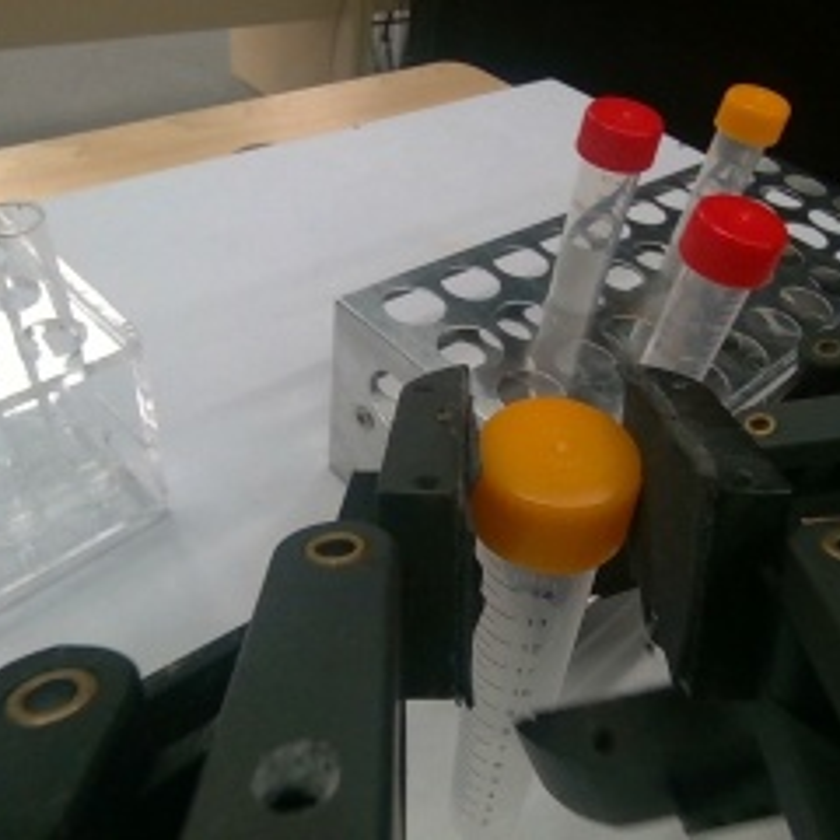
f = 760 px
> What's the actual width across the red cap seen at x=621, y=131 in inches?
0.8 in
> Estimate how far from the lens the red cap seen at x=621, y=131 is. I need it in inches.
7.5 in
